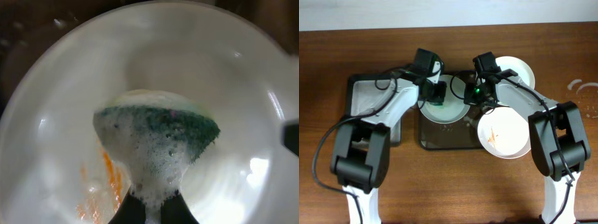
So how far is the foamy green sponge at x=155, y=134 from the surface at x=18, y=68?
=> roughly 0.094 m
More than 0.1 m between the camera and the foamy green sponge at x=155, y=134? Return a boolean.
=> false
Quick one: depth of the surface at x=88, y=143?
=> Its depth is about 0.123 m.
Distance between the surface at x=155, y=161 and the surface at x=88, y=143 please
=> 0.063 m or so.
